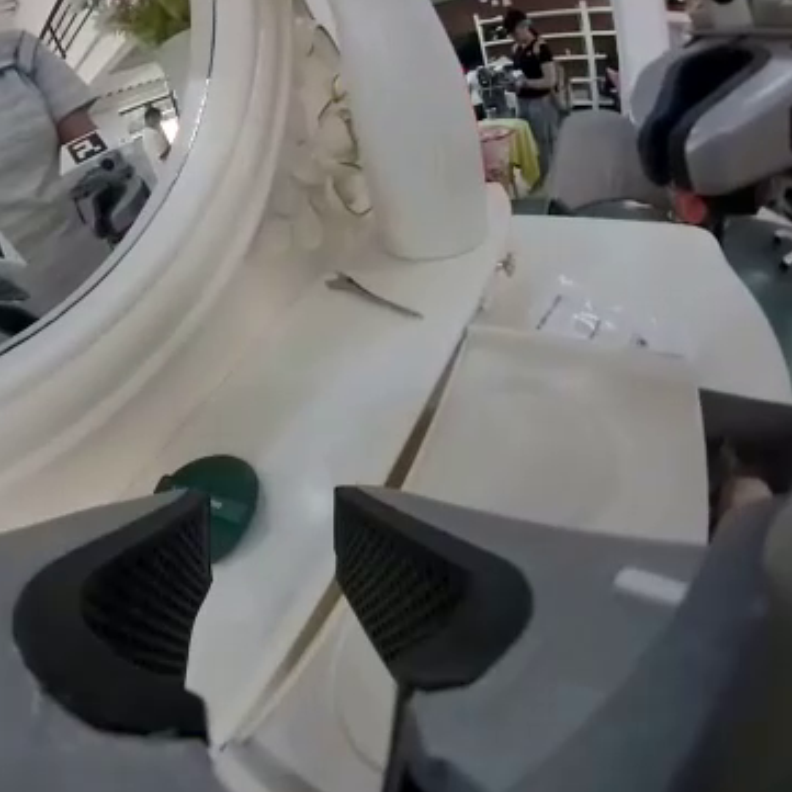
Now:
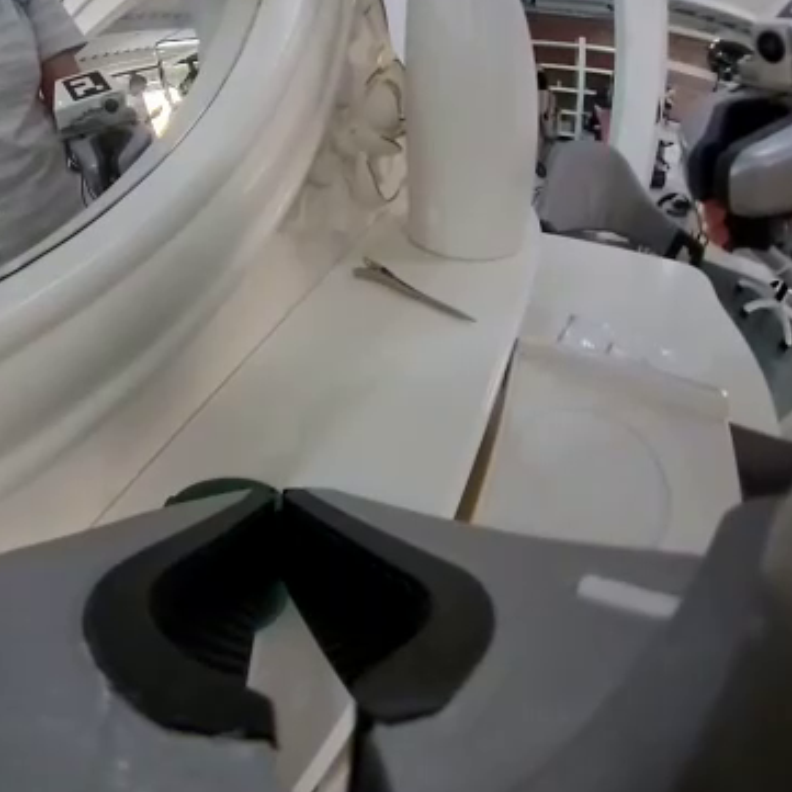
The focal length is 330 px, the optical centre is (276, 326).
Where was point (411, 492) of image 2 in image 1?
[360, 467]
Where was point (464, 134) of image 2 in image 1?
[405, 150]
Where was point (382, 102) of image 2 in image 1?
[335, 131]
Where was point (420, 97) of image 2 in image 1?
[361, 122]
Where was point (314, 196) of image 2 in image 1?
[281, 227]
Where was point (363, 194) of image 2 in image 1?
[333, 214]
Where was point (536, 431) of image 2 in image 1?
[481, 409]
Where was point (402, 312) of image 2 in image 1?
[365, 315]
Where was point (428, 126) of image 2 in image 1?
[374, 147]
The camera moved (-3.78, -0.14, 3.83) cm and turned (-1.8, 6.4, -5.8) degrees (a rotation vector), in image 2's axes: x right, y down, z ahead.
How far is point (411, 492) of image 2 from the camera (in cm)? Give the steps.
In image 1: (360, 467)
Lens distortion: too large to triangulate
Estimated depth ≈ 11.3 cm
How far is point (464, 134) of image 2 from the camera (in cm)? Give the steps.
In image 1: (405, 150)
Lens distortion: too large to triangulate
Estimated depth ≈ 17.2 cm
